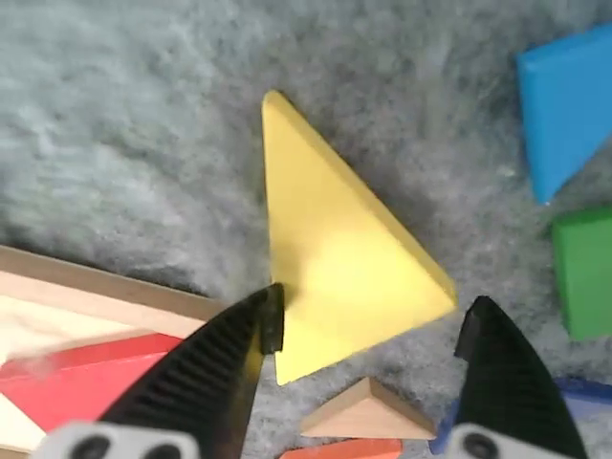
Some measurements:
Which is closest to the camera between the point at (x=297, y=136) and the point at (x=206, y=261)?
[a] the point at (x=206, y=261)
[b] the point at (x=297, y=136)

b

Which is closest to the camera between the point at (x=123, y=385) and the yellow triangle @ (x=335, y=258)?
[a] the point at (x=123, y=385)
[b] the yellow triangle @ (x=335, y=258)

b

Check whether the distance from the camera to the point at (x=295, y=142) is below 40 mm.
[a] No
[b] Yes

a

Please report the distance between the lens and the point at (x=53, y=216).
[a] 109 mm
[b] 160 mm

a

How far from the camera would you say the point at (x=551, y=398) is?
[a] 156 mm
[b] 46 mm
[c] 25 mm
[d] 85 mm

d

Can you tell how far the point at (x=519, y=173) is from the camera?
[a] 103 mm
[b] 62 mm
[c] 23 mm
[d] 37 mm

a

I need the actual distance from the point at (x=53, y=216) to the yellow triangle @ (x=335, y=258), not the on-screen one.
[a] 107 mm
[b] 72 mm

b

